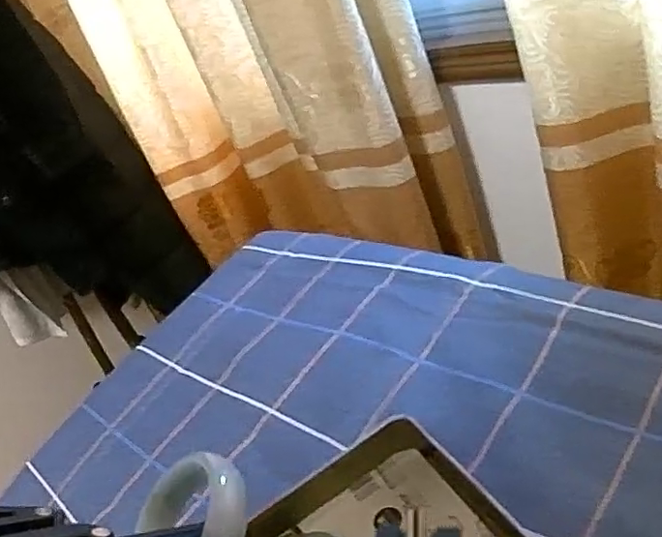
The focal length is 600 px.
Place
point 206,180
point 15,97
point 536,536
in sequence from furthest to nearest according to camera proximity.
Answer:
point 206,180
point 15,97
point 536,536

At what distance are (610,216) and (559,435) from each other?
0.499 meters

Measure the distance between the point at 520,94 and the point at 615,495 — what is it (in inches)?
26.06

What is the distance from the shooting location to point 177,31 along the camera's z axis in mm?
1027

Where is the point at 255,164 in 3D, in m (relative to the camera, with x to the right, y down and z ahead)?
(-0.145, -0.200, 1.122)

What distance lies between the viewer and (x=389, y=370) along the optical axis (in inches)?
17.91

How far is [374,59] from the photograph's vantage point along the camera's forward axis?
78.2 centimetres

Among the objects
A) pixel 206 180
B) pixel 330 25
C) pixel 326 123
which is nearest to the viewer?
pixel 330 25

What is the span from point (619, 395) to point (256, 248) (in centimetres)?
48.6

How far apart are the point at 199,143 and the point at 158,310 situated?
1.291 feet

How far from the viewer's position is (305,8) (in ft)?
2.487

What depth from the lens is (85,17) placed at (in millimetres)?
1049

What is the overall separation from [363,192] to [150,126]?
20.75 inches

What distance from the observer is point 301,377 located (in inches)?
19.27

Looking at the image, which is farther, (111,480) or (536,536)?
(111,480)

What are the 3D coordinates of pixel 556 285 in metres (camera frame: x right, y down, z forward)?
(0.181, 0.010, 0.457)

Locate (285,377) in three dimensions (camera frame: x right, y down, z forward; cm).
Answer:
(-3.9, 9.2, 49.9)

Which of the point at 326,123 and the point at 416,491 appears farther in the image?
the point at 326,123

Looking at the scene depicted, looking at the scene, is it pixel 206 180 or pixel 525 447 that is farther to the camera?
pixel 206 180

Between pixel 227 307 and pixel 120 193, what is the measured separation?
62.7cm

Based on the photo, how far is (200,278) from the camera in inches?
51.40

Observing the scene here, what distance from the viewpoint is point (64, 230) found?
3.444 feet

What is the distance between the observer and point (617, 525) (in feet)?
0.914
